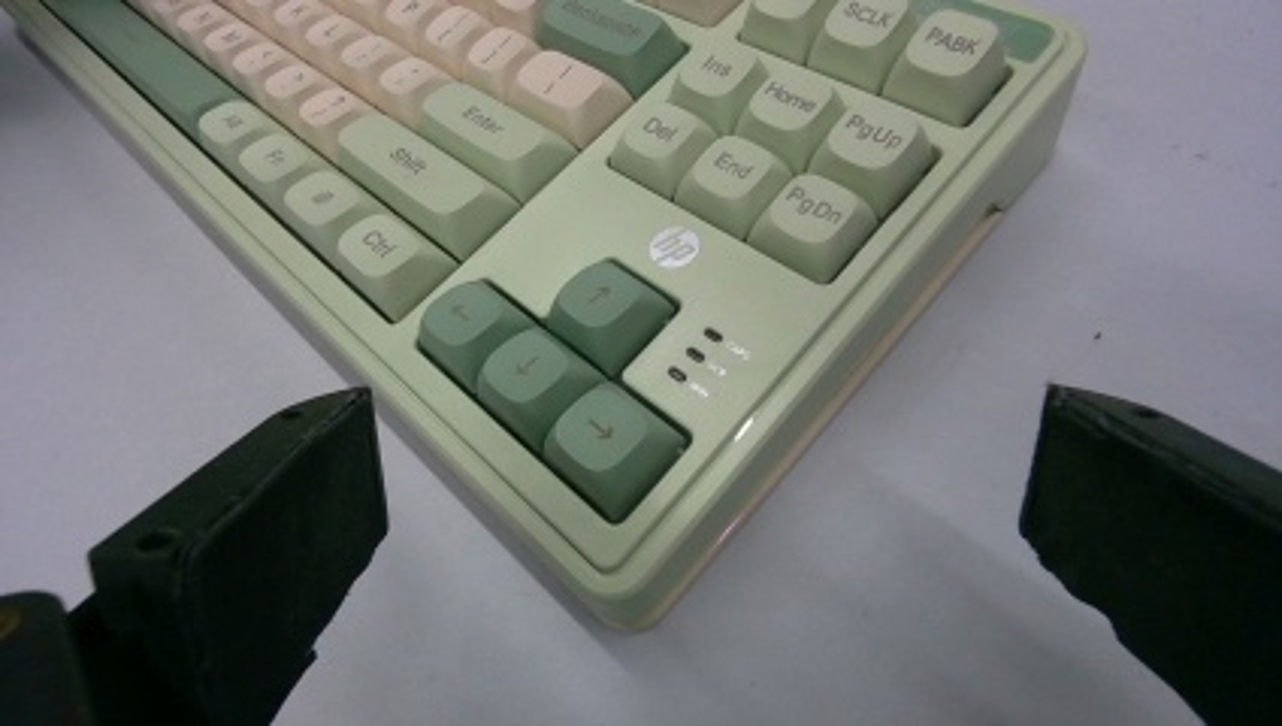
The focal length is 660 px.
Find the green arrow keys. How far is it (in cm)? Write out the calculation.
Pixel: (551, 370)
Edge pixels: (500, 418), (563, 349)
Size in pixels = sqrt((563 - 500)^2 + (418 - 349)^2) = 93 px
Physical size: about 1.6 cm
Distance from the camera = focal length * physical size / size in pixels = 660 * 1.6 / 93 = 11.4 cm
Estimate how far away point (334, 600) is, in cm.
7.8
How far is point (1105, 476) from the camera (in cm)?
7.3
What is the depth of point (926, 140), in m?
0.125
